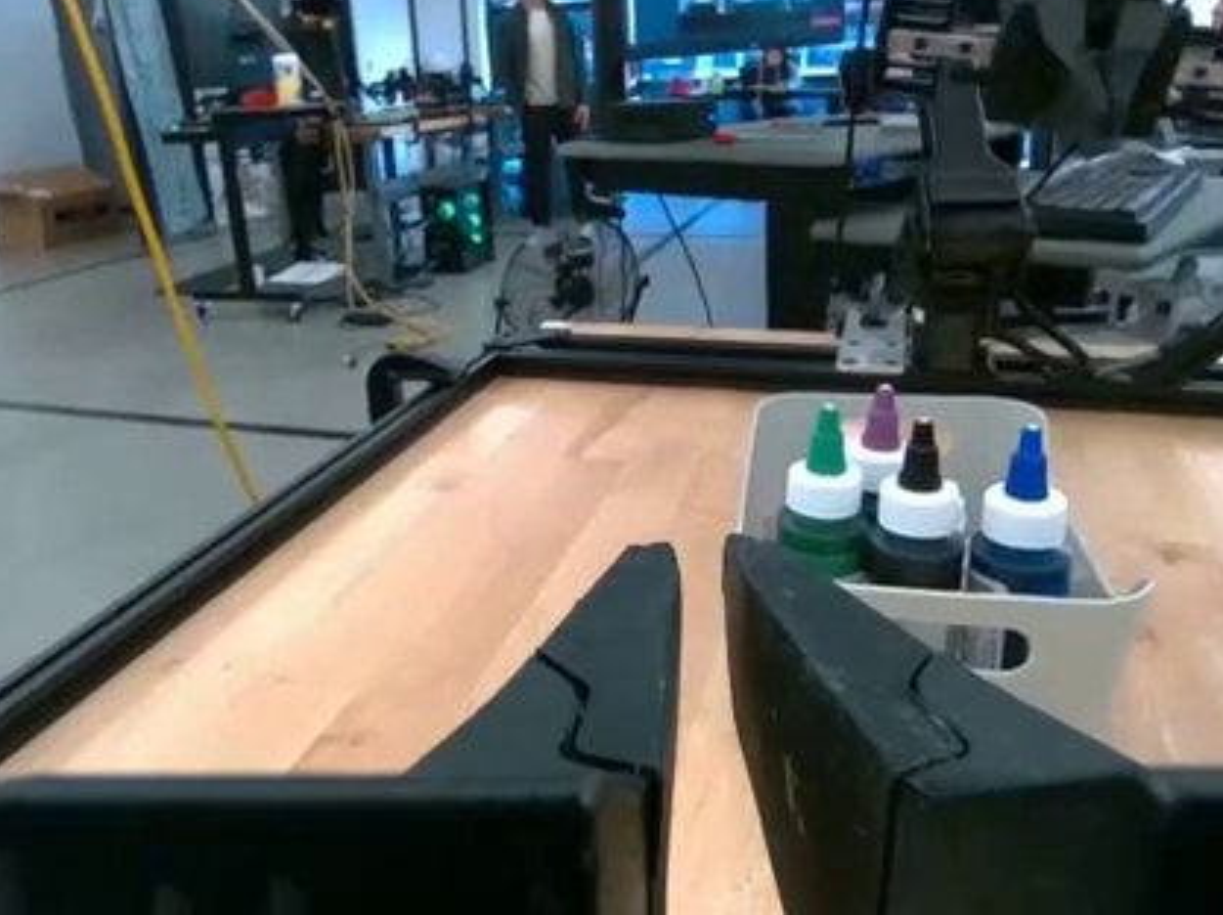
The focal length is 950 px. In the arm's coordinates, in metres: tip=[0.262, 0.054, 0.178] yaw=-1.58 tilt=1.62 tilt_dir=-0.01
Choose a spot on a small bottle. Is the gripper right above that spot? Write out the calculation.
Small bottle: pixel (819, 520)
Going straight down, the gripper lands: below the image
Error right in the image ≈ 0.065 m
Error up in the image ≈ 0.221 m
Image right, in the arm's axes = (cos(yaw), sin(yaw)) = (cos(-1.58), sin(-1.58)) = (-0.009, -1.000)
Image up, in the arm's axes = (-sin(yaw), cos(yaw)) = (1.000, -0.009)
Move = error right × image right + error up × image up = 0.065 × (-0.009, -1.000) + 0.221 × (1.000, -0.009) = (0.220, -0.067) m
Goal = tip + move = (0.262, 0.054) + (0.220, -0.067) = (0.482, -0.013) m
Distance to move = √(0.220² + (-0.067)²) = 0.230 m
Lined up (within 0.02 m)? 0.230 ≥ 0.02, so no
